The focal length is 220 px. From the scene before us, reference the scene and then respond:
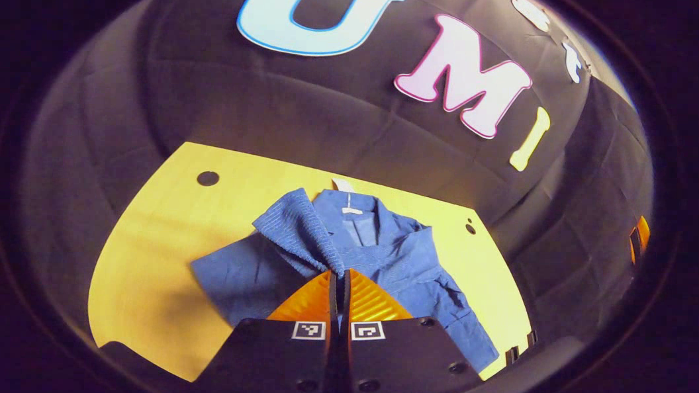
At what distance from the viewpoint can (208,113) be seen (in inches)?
14.96

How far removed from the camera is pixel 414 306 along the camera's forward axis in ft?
1.12

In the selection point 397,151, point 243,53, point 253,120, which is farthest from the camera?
point 397,151

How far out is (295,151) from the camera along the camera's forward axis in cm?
52.7

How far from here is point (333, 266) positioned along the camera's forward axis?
0.14 metres

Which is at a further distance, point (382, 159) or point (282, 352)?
point (382, 159)

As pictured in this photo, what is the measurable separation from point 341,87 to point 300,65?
4.03 inches

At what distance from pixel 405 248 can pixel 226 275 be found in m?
0.37

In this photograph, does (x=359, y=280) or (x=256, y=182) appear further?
(x=256, y=182)

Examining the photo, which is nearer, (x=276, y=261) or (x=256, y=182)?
(x=276, y=261)

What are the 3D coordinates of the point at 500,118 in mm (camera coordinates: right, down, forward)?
(439, -254, 455)

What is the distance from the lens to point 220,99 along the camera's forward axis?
0.36 meters

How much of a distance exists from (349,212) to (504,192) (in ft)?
1.97

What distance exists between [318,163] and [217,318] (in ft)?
1.58

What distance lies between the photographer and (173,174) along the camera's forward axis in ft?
1.32

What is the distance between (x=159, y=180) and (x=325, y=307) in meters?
0.55

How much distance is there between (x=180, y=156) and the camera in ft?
1.47

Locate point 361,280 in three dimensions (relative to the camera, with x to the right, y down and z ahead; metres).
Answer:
(0.008, 0.060, 0.124)

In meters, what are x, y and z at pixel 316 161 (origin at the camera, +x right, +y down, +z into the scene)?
(-0.088, -0.110, 0.563)

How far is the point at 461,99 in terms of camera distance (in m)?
0.43

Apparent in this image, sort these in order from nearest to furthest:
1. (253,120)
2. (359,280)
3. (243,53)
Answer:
(359,280), (243,53), (253,120)

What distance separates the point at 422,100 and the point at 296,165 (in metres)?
0.39

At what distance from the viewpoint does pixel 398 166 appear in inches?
23.98
